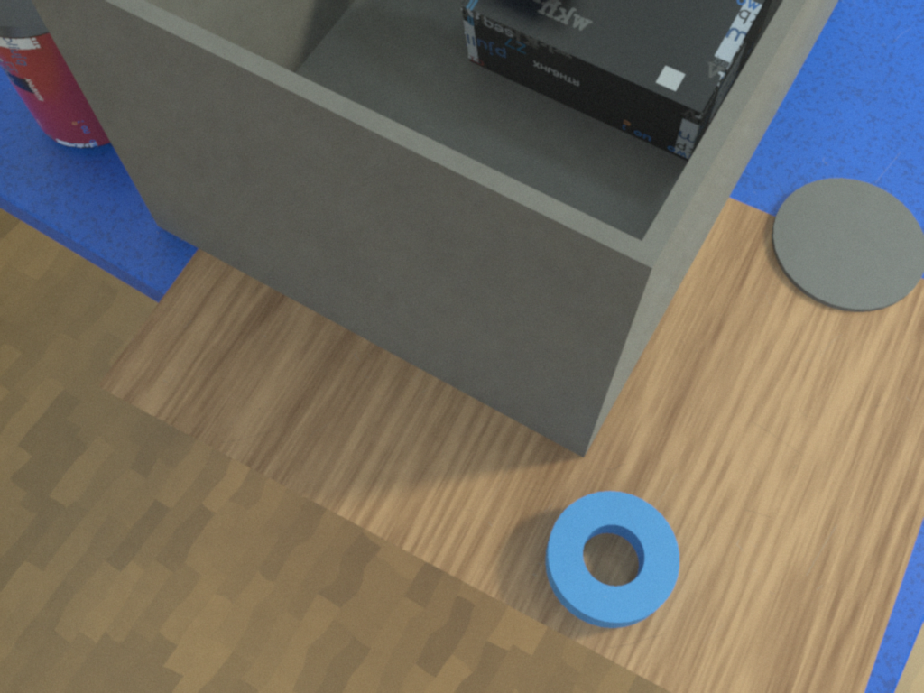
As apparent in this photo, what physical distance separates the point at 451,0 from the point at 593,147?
0.155m

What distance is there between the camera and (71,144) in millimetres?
622

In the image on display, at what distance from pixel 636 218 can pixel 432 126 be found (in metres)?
0.146

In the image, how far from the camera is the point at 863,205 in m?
0.603

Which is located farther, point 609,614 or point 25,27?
point 25,27

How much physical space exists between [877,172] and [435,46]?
30.2cm

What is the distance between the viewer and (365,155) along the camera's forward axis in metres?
0.383

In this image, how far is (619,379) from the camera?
486mm

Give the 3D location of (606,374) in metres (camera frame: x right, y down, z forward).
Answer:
(0.065, 0.013, 0.434)

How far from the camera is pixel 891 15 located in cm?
67.1

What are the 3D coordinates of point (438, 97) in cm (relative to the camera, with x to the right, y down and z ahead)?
(-1.6, -16.6, 64.0)

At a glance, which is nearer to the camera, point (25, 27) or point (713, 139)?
point (713, 139)

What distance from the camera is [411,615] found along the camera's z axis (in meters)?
1.406

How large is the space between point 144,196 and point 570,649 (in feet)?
3.374

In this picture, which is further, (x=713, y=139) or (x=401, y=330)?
(x=401, y=330)

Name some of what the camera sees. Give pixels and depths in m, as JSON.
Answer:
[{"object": "coaster", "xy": [848, 244], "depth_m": 0.591}]

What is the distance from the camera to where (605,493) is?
51.3 cm

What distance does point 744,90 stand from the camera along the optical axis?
372 mm
